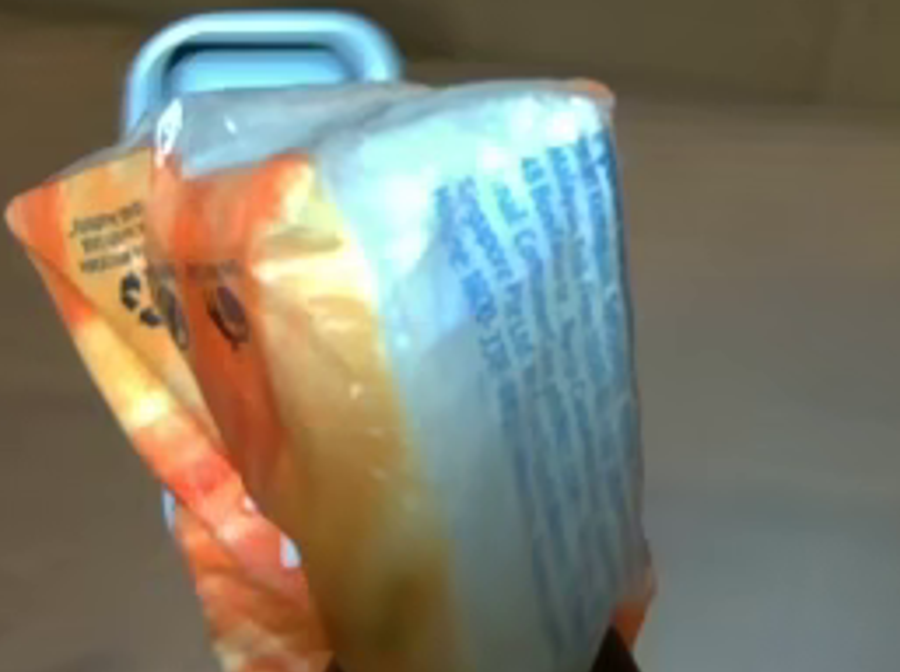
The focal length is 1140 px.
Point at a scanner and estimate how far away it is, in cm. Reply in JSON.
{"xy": [260, 57], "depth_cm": 37.7}
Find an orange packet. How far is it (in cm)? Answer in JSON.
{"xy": [393, 376], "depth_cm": 6.4}
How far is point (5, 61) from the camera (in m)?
0.493
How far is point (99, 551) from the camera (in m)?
0.403
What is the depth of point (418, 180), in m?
0.067
